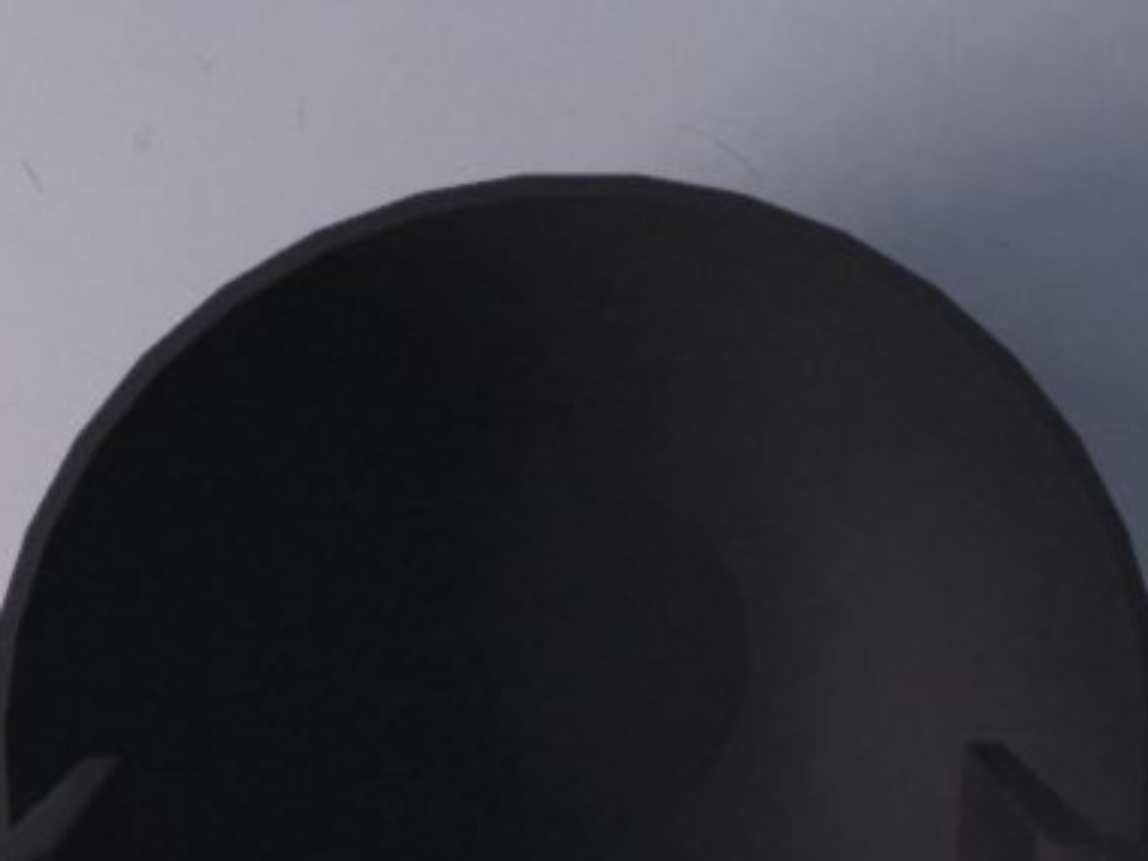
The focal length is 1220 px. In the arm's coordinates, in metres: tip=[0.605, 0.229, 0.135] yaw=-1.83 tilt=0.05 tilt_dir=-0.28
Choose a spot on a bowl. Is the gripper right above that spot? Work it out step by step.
Bowl: at (572, 575)
Going straight down, the gripper lands at: (542, 650)
Gap right in the picture ≈ 0.006 m
Gap up in the picture ≈ 0.014 m
Picture right, in the arm's axes = (cos(yaw), sin(yaw)) = (cos(-1.83), sin(-1.83)) = (-0.256, -0.967)
Picture up, in the arm's axes = (-sin(yaw), cos(yaw)) = (0.967, -0.256)
Move = gap right × picture right + gap up × picture up = 0.006 × (-0.256, -0.967) + 0.014 × (0.967, -0.256) = (0.012, -0.009) m
New position = tip + move = (0.605, 0.229) + (0.012, -0.009) = (0.617, 0.220) m
Distance to move = √(0.012² + (-0.009)²) = 0.015 m
Lined up (within 0.02 m)? 0.015 < 0.02, so yes
